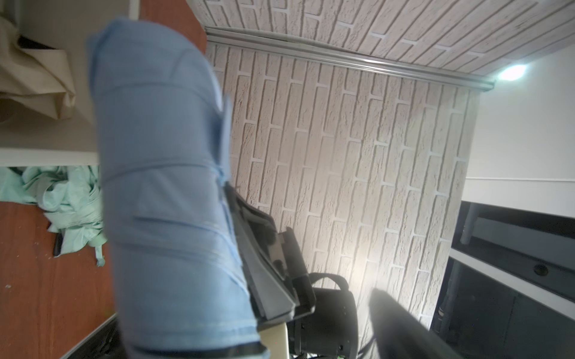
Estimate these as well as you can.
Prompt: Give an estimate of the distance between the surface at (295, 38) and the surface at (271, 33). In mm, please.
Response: Around 81 mm.

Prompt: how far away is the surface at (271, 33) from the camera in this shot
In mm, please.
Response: Around 655 mm.

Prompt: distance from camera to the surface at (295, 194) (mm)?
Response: Around 721 mm.

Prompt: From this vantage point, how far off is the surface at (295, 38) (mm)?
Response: Around 655 mm.

